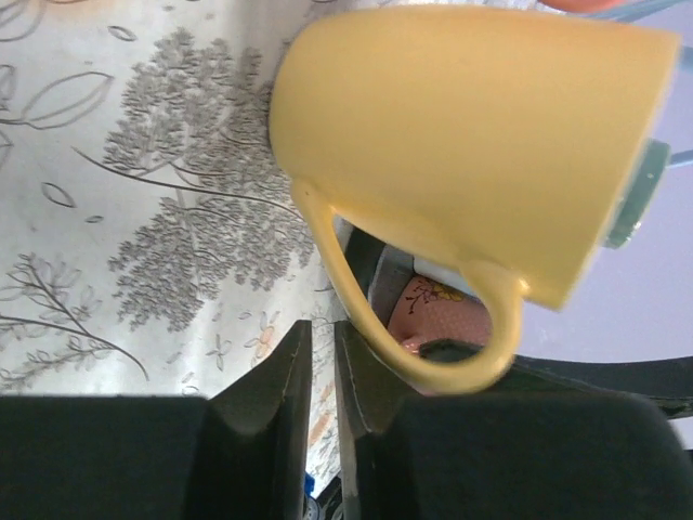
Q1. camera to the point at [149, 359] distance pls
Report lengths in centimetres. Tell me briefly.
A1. Roughly 14.6 centimetres.

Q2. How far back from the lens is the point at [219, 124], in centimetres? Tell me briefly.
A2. Depth: 13.4 centimetres.

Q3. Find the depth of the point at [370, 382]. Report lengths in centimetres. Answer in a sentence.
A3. Its depth is about 9.1 centimetres.

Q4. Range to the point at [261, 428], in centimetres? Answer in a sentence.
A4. It's about 6.5 centimetres away.

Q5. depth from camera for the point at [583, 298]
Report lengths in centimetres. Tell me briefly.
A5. Maybe 74.0 centimetres.

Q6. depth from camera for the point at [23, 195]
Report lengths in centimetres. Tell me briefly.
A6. About 9.1 centimetres from the camera.

